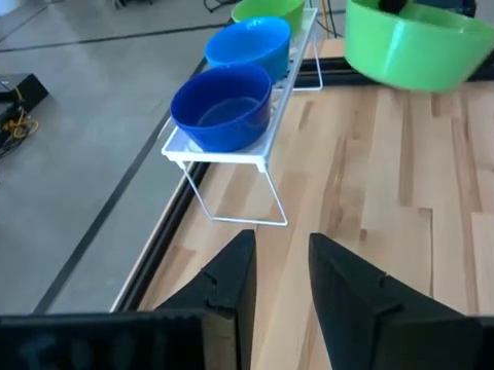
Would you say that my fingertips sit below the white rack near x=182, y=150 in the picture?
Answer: yes
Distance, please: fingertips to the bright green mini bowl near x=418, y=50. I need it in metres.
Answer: 0.201 metres
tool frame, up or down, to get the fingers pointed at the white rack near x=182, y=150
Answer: down
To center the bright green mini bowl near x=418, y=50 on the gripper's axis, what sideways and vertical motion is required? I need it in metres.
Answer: right 0.105 metres and up 0.067 metres
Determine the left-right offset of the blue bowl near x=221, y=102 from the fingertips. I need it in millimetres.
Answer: left 55 millimetres
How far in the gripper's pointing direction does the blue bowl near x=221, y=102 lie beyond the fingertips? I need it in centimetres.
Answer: 34.8 centimetres
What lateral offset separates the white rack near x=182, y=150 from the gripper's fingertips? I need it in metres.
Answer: left 0.097 metres
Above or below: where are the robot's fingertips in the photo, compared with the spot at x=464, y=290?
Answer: above
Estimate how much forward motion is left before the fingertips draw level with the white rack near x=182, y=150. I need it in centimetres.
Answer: 29.2 centimetres
